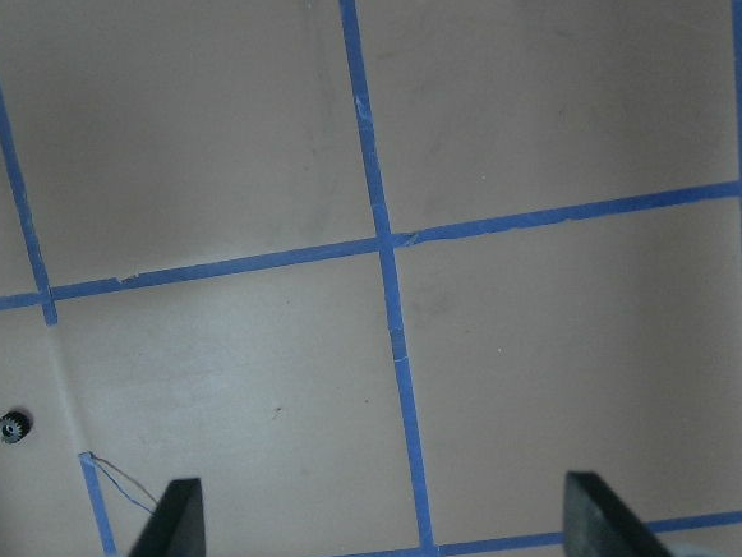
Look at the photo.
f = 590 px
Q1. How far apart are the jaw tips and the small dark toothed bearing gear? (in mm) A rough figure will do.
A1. Measured from the fingertips, the small dark toothed bearing gear is 383 millimeters away.

